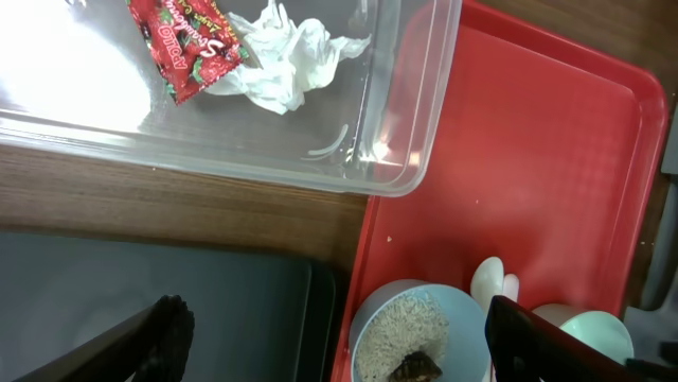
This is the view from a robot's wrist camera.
**Question:** Reading the camera's view from left to right, is the gripper reached after the red wrapper seen at 186,32?
**Answer:** yes

**Question:** If air were blown at the red wrapper seen at 186,32 from the outside inward toward the photo's middle, which way would the red wrapper seen at 186,32 be pushed, left or right?
**Answer:** right

**Question:** Suppose you trimmed away the left half of the picture. Would most of the red serving tray seen at 531,195 remain?
**Answer:** yes

